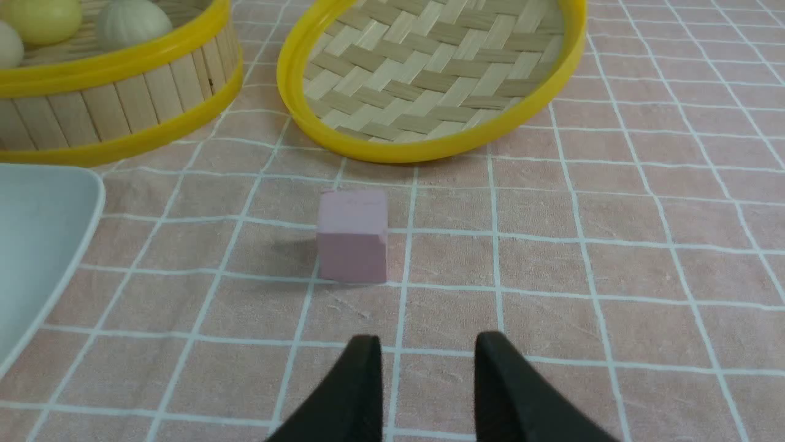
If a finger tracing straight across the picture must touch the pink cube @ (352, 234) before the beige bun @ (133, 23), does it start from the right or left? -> Right
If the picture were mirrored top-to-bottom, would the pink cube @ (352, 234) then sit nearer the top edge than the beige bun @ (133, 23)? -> Yes
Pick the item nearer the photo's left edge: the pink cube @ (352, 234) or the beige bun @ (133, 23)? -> The beige bun
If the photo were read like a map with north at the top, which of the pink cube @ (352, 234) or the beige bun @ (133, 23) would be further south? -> The pink cube
